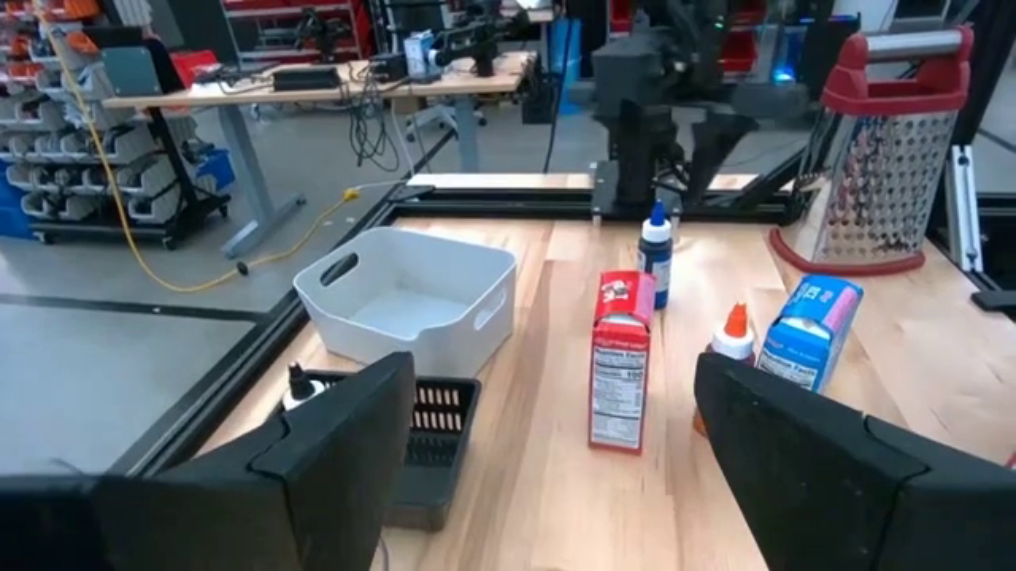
Query: Measuring x from the photo's centre, increasing to the right, is the blue box at (805, 338)'s horizontal error negative or positive?
Result: positive
Query: Which image direction, right or left, takes a centred tool toward the bottle at (732, 340)?
Result: right
